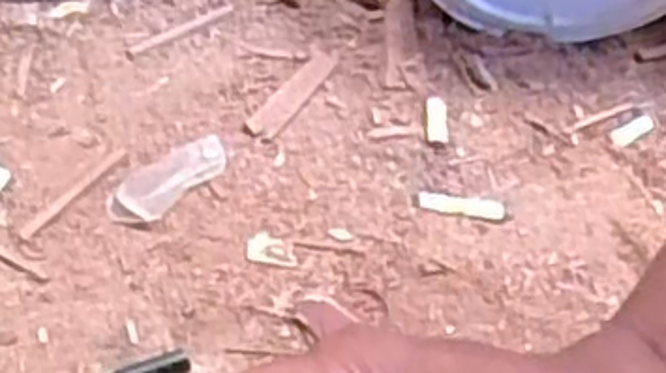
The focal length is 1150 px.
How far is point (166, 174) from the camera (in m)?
0.621
